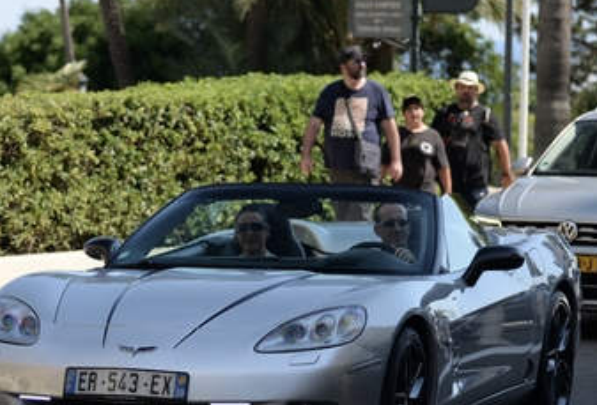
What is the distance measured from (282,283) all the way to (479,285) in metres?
1.30

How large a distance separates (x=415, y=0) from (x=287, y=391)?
1779 cm

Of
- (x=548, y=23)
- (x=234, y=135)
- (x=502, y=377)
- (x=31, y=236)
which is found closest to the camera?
(x=502, y=377)

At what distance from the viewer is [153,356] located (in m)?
7.63

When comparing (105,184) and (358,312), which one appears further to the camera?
(105,184)

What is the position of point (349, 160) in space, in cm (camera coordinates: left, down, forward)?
(-40, -33, 1555)

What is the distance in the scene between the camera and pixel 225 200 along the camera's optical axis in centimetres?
934

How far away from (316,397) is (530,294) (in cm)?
246

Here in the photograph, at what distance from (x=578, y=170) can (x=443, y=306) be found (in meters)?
7.45

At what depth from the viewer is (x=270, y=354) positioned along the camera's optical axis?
25.3ft

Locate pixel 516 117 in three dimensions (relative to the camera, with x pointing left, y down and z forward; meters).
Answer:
(-5.78, -2.25, 52.52)

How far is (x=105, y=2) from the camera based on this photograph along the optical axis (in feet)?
127

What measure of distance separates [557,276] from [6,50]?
58210mm

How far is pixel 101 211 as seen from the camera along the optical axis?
18789mm

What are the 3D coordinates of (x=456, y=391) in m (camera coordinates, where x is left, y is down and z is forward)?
(-0.70, 0.84, 8.77)

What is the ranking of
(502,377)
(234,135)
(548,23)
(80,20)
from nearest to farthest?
(502,377), (234,135), (548,23), (80,20)

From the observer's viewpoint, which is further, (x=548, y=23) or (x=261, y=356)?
(x=548, y=23)

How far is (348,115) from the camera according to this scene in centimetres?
1555

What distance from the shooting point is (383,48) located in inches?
1696

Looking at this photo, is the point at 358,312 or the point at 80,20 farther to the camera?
the point at 80,20

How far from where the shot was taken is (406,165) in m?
16.6

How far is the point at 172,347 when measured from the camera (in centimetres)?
767

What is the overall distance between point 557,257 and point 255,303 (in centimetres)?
304
